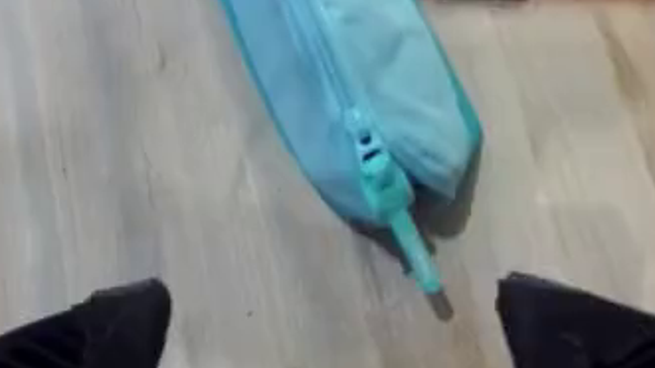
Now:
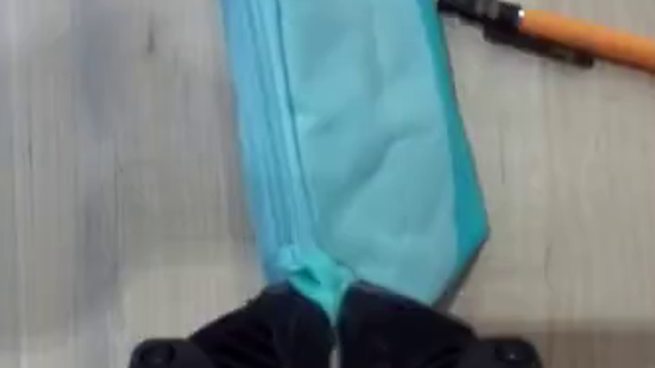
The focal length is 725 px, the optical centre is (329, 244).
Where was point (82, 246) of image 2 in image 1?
[123, 239]
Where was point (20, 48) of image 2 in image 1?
[46, 88]
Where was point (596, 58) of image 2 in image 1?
out of view
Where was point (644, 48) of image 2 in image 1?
out of view
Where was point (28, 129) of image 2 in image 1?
[60, 152]
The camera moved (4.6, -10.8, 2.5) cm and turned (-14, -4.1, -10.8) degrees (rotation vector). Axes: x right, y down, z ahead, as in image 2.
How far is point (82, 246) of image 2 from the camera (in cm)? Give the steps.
Match in image 1: (123, 239)
Lens distortion: small
With the camera's turn undone = (123, 239) rotated by (14, 4.1, 10.8) degrees = (193, 25)
Shift in y = 25 - 246 = -221 px
Pixels from centre = 25 - 244 = -219 px
Depth = (focal length × move down - pixels from centre × move ahead) / shift = (725 × (-10.8) - (-219) × 2.5) / (-221) = (-7830 - (-547.5)) / (-221) = -7282.5 / (-221) = 33.0 cm
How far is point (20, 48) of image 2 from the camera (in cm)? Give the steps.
Match in image 1: (46, 88)
Lens distortion: small
With the camera's turn undone = (46, 88) rotated by (14, 4.1, 10.8) degrees = (134, -156)
Shift in y = -156 - 48 = -204 px
Pixels from centre = -156 - 244 = -400 px
Depth = (focal length × move down - pixels from centre × move ahead) / shift = (725 × (-10.8) - (-400) × 2.5) / (-204) = (-7830 - (-1000)) / (-204) = -6830 / (-204) = 33.5 cm
